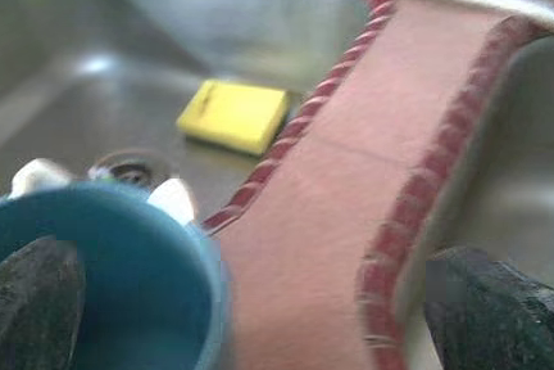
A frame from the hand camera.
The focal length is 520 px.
Operator: Does the yellow sponge located at (234, 114) stretch wider than 5.1 inches?
a. Yes
b. No
Robot: b
Operator: i need the depth for the yellow sponge located at (234, 114)
a. 20.3 inches
b. 30.3 inches
c. 9.1 inches
d. 13.6 inches
Robot: a
